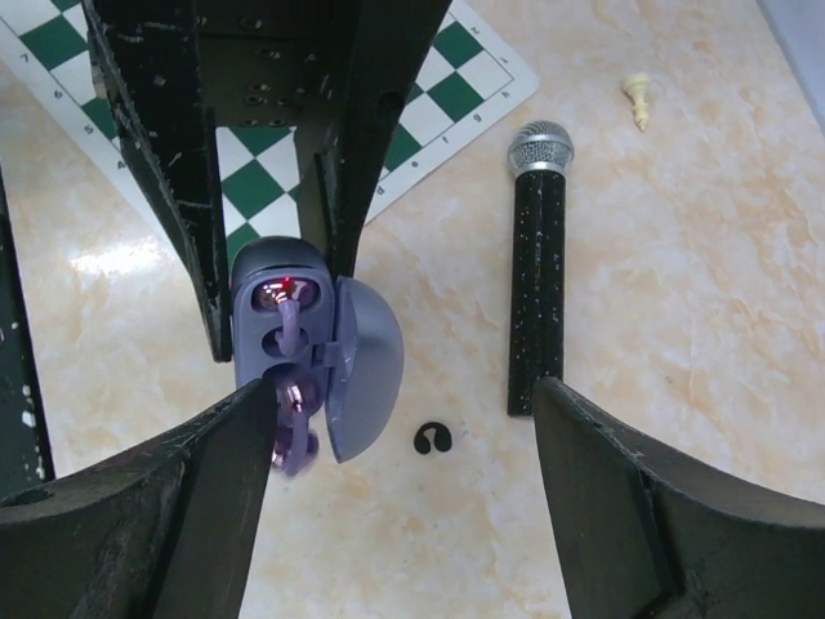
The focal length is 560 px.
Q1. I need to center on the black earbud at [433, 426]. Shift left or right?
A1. Right

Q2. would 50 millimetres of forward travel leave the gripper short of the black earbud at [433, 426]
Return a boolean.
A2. True

